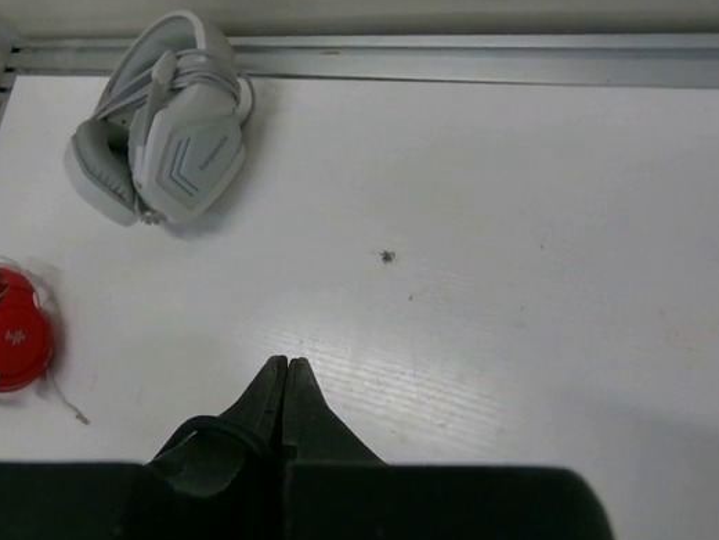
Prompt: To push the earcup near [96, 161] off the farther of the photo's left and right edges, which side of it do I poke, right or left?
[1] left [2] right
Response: 1

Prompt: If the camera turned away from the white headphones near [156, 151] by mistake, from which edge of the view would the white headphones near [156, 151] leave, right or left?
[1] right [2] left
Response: 2

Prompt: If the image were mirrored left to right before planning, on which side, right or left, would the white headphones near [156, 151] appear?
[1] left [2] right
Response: 2

